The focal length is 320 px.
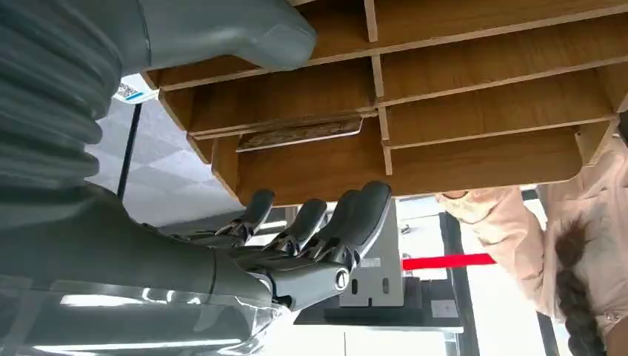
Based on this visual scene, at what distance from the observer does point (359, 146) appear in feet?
0.66

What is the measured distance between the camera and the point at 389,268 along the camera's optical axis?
1030 mm

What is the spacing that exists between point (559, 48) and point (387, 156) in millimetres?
85

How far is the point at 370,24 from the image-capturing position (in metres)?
0.13

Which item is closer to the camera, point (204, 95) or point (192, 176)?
point (204, 95)

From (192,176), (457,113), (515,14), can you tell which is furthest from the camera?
(192,176)

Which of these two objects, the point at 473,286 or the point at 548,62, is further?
the point at 473,286

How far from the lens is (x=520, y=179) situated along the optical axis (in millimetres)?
168

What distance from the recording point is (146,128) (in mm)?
1850

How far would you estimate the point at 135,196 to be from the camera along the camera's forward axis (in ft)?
9.22

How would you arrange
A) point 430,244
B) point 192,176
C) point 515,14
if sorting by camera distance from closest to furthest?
point 515,14 → point 192,176 → point 430,244

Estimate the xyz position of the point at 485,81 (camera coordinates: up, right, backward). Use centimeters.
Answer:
(4.2, 7.3, -13.5)

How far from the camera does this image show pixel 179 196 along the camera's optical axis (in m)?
2.99

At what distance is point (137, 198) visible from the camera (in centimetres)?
286.7

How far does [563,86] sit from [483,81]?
0.05 meters

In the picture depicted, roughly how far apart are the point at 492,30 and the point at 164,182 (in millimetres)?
2837

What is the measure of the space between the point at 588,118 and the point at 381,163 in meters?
0.10

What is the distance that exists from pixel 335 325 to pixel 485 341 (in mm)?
2557

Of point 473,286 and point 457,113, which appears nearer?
point 457,113

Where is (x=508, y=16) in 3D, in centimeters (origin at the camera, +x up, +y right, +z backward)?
(6.2, 7.4, -12.1)

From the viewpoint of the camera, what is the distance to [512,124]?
6.00 inches

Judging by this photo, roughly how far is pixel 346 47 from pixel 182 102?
3.63 inches

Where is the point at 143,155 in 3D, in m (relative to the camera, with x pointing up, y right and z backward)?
(0.167, -1.145, -2.130)
